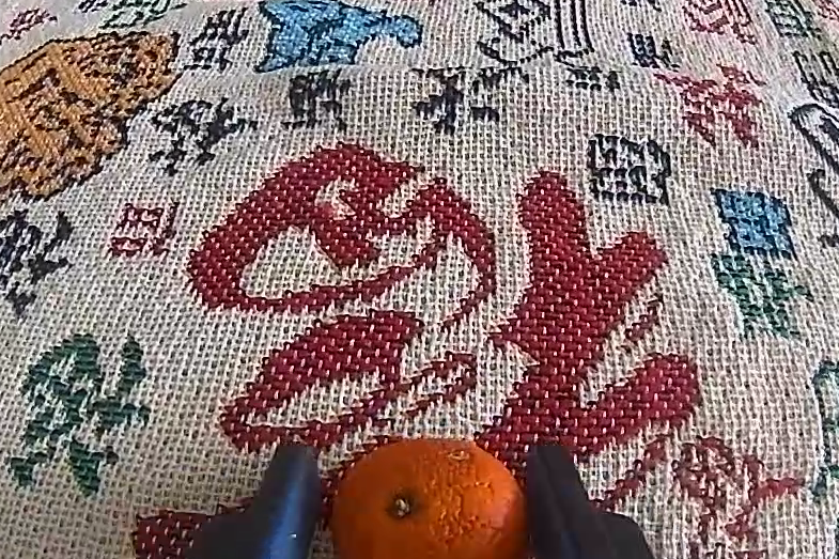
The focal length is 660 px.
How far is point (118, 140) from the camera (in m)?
0.19
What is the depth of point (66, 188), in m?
0.18
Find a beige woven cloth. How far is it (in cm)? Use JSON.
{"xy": [160, 167], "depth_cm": 18.0}
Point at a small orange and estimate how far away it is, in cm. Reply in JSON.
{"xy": [428, 518], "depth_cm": 9.9}
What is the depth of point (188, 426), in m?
0.13
